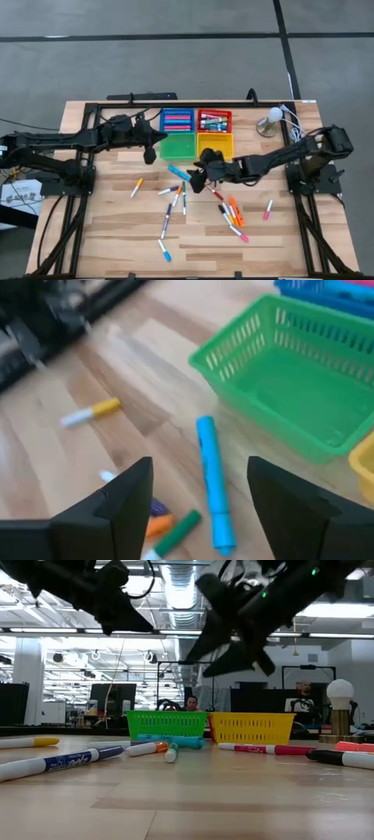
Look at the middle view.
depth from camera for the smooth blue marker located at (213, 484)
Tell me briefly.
Looks like 21.2 cm.
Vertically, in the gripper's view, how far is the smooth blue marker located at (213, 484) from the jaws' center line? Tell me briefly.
I'd say 6.9 cm down.
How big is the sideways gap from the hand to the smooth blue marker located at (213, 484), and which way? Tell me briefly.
About 2.1 cm right.
